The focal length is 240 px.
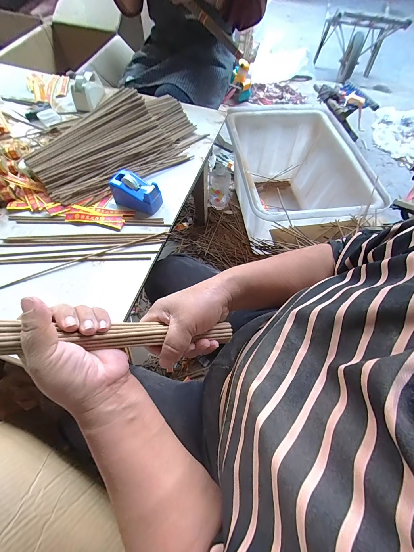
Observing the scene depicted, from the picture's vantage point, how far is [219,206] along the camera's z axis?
1068 millimetres

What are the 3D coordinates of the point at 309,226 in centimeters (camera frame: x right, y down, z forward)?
(33.3, -16.2, 77.2)

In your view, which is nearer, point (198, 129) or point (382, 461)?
point (382, 461)

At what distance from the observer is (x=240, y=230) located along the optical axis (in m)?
1.028

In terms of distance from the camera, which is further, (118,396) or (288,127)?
(288,127)

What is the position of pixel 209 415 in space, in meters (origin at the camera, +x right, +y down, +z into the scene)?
(0.004, 0.197, 0.335)

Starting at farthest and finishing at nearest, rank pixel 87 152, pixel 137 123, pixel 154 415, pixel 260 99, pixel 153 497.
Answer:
pixel 260 99, pixel 137 123, pixel 87 152, pixel 154 415, pixel 153 497

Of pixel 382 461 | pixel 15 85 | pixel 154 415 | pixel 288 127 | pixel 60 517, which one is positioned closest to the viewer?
pixel 382 461

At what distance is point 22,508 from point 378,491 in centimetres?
44.7

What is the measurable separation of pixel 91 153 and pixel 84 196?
0.117 metres

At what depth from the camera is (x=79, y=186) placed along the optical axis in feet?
1.706

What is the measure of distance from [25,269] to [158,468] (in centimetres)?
41.1

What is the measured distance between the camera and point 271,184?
3.713 feet

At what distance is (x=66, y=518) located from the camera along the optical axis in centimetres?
33.8

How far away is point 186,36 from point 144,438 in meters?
1.138

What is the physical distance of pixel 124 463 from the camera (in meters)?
0.197

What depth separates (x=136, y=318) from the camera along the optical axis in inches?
33.42

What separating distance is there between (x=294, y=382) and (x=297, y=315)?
0.058 m

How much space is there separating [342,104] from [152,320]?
4.903 feet

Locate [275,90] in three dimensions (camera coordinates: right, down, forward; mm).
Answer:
(442, -1206, 1539)

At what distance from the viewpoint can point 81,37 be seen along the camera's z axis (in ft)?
3.500

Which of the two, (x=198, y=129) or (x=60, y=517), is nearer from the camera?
(x=60, y=517)

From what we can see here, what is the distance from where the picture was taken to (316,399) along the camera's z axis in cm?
17.2
